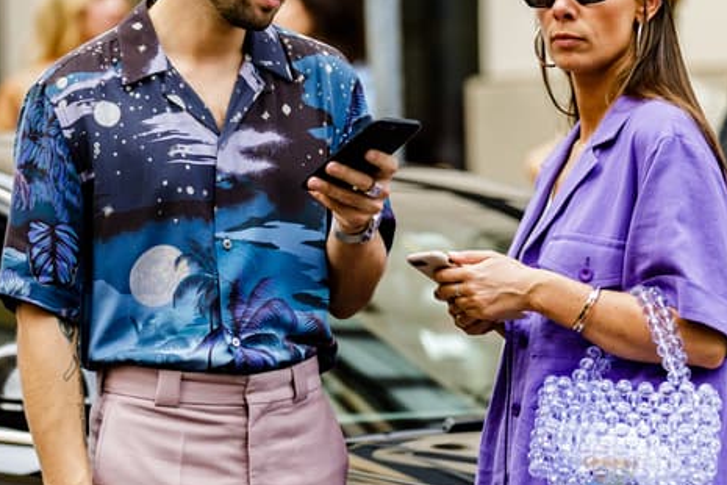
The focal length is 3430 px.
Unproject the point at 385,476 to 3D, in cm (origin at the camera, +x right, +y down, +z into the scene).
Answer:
(4, 42, 623)

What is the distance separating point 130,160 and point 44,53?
257 inches

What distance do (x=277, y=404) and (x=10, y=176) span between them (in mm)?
1811

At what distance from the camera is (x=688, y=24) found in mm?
16070

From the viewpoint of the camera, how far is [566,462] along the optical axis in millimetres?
4941

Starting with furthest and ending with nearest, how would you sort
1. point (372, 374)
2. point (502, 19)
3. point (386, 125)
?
point (502, 19)
point (372, 374)
point (386, 125)

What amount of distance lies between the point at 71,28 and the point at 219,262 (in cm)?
640

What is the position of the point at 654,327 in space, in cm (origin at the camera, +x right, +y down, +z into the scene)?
(41, 12, 486)

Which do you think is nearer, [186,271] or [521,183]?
[186,271]

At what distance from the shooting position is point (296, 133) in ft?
17.9

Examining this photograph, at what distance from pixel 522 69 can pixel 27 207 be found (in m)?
12.3

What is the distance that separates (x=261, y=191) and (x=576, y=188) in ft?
1.74

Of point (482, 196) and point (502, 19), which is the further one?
point (502, 19)

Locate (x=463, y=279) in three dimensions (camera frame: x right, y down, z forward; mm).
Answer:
(145, 53, 4971)

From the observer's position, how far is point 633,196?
503 cm

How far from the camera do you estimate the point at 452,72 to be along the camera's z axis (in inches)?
800

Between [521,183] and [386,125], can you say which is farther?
[521,183]

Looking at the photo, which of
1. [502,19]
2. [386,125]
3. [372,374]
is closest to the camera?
[386,125]

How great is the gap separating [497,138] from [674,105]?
1244 centimetres

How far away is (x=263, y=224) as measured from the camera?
17.6 ft

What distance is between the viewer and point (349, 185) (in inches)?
199

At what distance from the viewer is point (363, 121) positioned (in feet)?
18.6

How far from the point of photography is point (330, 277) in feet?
18.2
